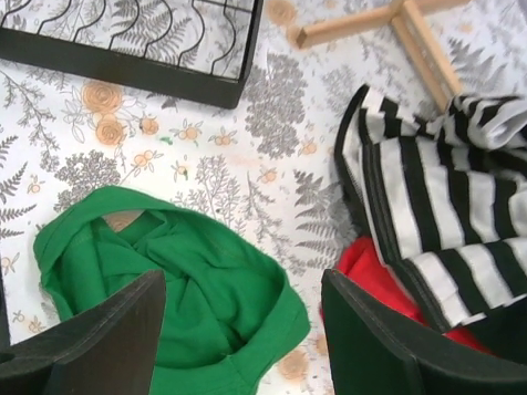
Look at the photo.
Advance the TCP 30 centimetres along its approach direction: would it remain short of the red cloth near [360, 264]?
No
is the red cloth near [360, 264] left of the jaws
No
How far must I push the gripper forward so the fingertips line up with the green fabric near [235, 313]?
Approximately 10.0 centimetres
